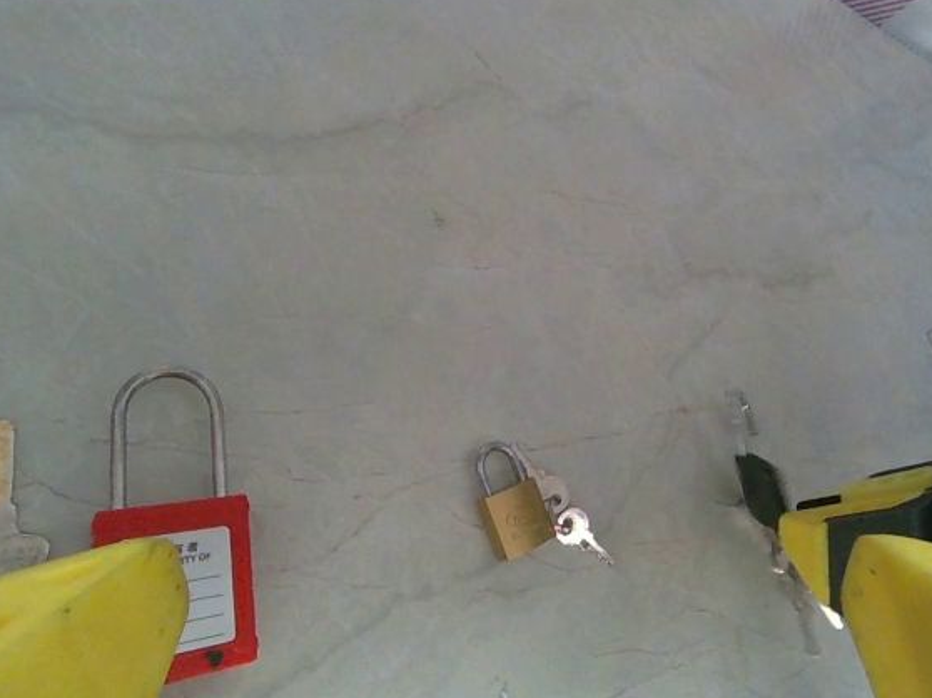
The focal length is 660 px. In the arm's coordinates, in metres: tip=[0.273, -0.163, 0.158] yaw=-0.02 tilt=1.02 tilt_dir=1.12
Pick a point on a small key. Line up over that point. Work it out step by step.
Small key: at (572, 525)
Spot straight below the gripper: (255, 603)
Offset right in the image ≈ 0.119 m
Offset up in the image ≈ 0.030 m
Image right, in the arm's axes = (cos(yaw), sin(yaw)) = (cos(-0.02), sin(-0.02)) = (1.000, -0.020)
Image up, in the arm's axes = (-sin(yaw), cos(yaw)) = (0.020, 1.000)
Move = offset right * image right + offset up * image up = 0.119 * (1.000, -0.020) + 0.030 * (0.020, 1.000) = (0.120, 0.028) m
Goal = tip + move = (0.273, -0.163) + (0.120, 0.028) = (0.393, -0.135) m
Distance to move = sqrt(0.120^2 + 0.028^2) = 0.123 m
Lined up before the move (within 0.02 m)? 0.123 >= 0.02, so no
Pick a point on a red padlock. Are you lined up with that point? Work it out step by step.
Red padlock: at (207, 531)
Spot straight below the gripper: (255, 603)
Offset right in the image ≈ -0.021 m
Offset up in the image ≈ 0.017 m
Image right, in the arm's axes = (cos(yaw), sin(yaw)) = (cos(-0.02), sin(-0.02)) = (1.000, -0.020)
Image up, in the arm's axes = (-sin(yaw), cos(yaw)) = (0.020, 1.000)
Move = offset right * image right + offset up * image up = -0.021 * (1.000, -0.020) + 0.017 * (0.020, 1.000) = (-0.021, 0.017) m
Goal = tip + move = (0.273, -0.163) + (-0.021, 0.017) = (0.252, -0.146) m
Distance to move = sqrt((-0.021)^2 + 0.017^2) = 0.027 m
Lined up (within 0.02 m)? 0.027 >= 0.02, so no
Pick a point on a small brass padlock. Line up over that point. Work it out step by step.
Small brass padlock: at (520, 525)
Spot straight below the gripper: (255, 603)
Offset right in the image ≈ 0.088 m
Offset up in the image ≈ 0.028 m
Image right, in the arm's axes = (cos(yaw), sin(yaw)) = (cos(-0.02), sin(-0.02)) = (1.000, -0.020)
Image up, in the arm's axes = (-sin(yaw), cos(yaw)) = (0.020, 1.000)
Move = offset right * image right + offset up * image up = 0.088 * (1.000, -0.020) + 0.028 * (0.020, 1.000) = (0.089, 0.026) m
Goal = tip + move = (0.273, -0.163) + (0.089, 0.026) = (0.362, -0.137) m
Distance to move = sqrt(0.089^2 + 0.026^2) = 0.093 m
Lined up before the move (within 0.02 m)? 0.093 >= 0.02, so no
